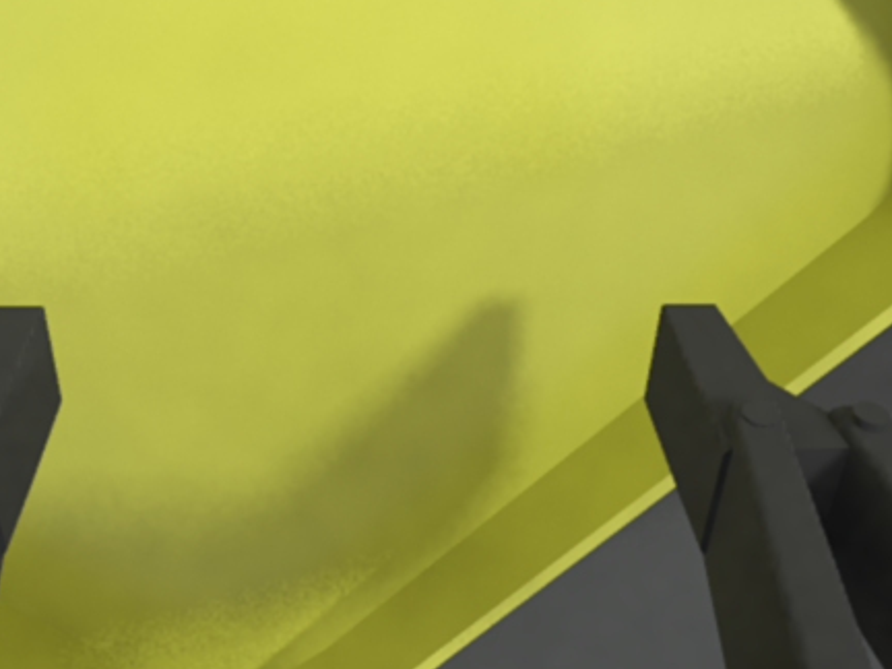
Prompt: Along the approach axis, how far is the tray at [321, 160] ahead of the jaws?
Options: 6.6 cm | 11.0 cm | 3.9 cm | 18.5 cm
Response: 3.9 cm

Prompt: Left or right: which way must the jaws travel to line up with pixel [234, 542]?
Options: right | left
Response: left

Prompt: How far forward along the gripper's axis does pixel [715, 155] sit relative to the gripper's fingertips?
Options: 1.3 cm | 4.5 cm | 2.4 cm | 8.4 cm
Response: 4.5 cm

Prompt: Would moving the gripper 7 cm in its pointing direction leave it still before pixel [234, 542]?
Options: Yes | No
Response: No

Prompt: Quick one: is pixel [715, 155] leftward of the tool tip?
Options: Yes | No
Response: No

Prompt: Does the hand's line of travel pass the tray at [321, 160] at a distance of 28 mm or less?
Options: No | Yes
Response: Yes

